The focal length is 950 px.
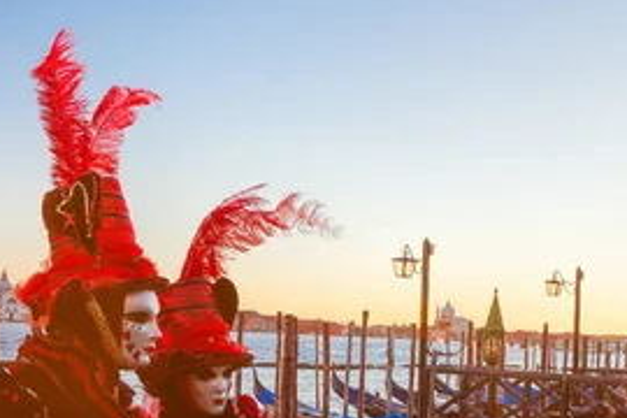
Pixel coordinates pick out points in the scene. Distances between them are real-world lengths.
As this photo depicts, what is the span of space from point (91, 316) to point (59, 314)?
0.06m

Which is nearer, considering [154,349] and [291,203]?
[154,349]

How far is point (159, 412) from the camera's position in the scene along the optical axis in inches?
94.2

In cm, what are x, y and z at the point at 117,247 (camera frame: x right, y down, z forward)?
(-44, 9, 217)

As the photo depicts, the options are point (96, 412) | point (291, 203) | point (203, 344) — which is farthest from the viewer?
point (291, 203)

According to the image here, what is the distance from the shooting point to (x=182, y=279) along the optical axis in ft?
8.16

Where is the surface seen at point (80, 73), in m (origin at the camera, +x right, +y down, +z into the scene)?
(-0.56, -0.32, 2.42)

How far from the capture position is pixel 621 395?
52.2 ft

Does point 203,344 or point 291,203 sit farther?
point 291,203

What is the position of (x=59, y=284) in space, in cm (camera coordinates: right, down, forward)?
(-54, 17, 207)

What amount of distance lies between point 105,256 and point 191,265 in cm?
48

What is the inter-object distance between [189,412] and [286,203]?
2.35 ft

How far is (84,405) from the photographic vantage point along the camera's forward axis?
1.90 metres

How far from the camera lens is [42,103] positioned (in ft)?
7.84

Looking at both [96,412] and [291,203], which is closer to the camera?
[96,412]

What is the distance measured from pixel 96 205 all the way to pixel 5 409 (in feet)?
1.81

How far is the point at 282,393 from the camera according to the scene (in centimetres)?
1378

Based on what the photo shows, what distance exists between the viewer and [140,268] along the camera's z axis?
7.15ft

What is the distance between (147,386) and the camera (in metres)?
2.36

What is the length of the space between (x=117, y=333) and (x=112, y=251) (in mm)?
203

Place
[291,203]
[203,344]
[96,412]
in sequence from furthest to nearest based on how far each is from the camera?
[291,203]
[203,344]
[96,412]

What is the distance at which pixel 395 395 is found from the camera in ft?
95.7

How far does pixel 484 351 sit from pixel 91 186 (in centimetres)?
2442
